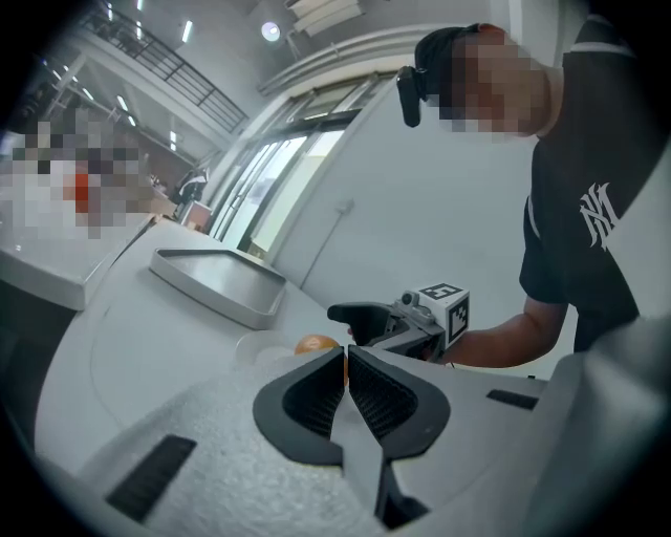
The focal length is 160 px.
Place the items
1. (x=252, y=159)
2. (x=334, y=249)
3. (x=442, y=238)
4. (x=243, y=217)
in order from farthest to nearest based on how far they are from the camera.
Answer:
(x=252, y=159), (x=243, y=217), (x=334, y=249), (x=442, y=238)

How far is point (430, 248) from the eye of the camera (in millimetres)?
627

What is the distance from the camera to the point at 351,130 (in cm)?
99.8

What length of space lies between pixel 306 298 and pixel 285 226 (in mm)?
568

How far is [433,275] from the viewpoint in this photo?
1.960 ft

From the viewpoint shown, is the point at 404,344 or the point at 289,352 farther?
the point at 289,352

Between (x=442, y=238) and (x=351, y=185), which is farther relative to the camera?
(x=351, y=185)

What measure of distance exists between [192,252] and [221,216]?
7.971 ft

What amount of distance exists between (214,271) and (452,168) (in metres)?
1.101

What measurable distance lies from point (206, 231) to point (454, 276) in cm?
320.9

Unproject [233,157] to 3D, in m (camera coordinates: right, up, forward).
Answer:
(-2.173, 2.310, 2.578)

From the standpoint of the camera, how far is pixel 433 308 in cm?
19.0

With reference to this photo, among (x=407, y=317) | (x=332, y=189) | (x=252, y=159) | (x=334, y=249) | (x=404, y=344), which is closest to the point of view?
(x=404, y=344)

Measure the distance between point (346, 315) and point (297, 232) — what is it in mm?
826

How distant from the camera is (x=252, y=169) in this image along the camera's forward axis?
2.136m

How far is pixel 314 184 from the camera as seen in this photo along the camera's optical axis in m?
0.986

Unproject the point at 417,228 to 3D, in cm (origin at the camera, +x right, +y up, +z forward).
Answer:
(37.3, 18.1, 66.9)

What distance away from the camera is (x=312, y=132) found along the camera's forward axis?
1.707 metres

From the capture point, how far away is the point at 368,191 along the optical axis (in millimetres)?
824

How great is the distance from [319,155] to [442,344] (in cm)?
202.6

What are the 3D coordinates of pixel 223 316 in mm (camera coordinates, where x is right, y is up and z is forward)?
(-188, -82, 225)

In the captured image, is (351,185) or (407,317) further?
(351,185)

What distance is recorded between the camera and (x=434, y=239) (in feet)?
2.052
